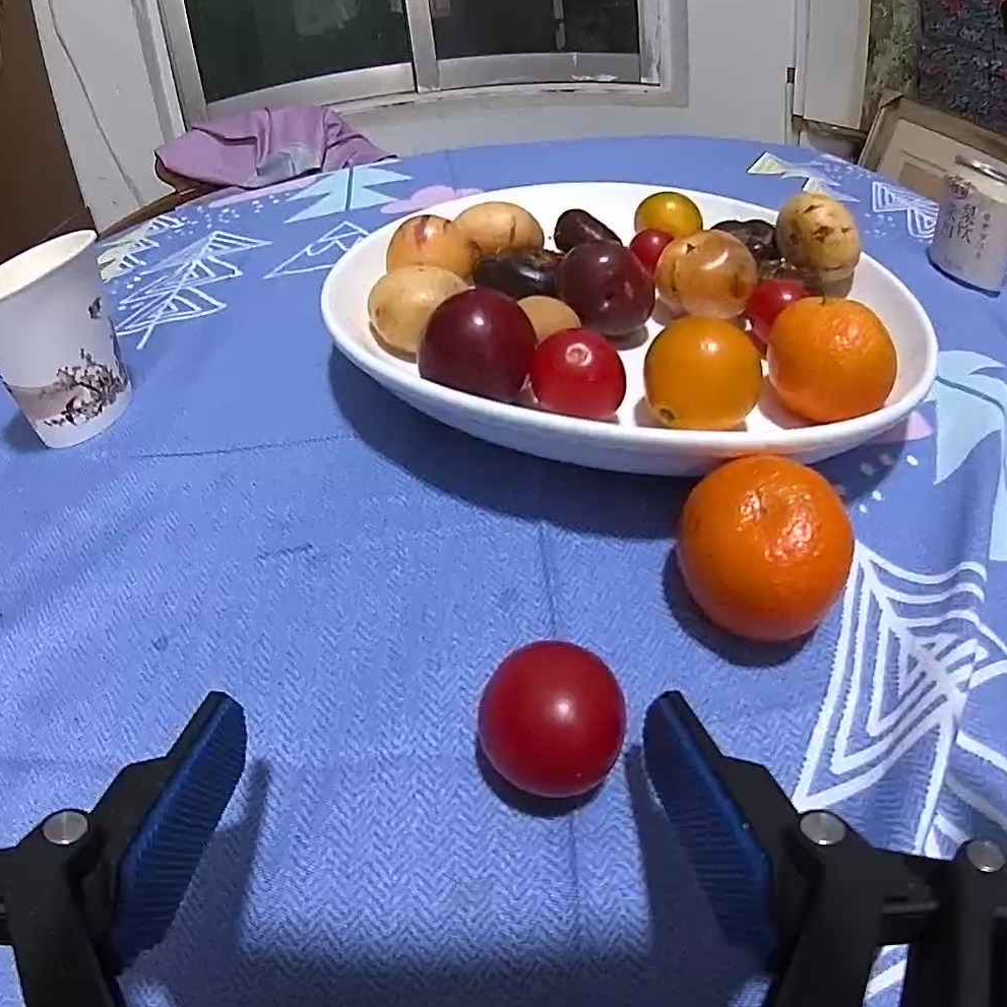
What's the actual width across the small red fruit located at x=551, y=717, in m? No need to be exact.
About 0.03m
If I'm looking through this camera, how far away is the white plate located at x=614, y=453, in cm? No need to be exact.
About 16cm
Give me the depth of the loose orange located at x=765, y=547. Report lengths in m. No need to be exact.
About 0.13m
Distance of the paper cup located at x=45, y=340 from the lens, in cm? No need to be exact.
About 21cm
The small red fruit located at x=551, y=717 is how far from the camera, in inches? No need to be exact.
About 4in
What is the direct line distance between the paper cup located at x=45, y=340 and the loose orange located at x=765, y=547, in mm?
About 262mm
